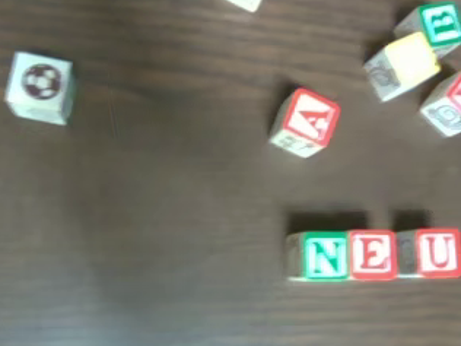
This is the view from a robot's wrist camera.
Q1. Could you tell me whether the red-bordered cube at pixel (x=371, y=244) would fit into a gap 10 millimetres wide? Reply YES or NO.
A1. NO

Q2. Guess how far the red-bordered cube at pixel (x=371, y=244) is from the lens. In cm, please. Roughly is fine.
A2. 29 centimetres

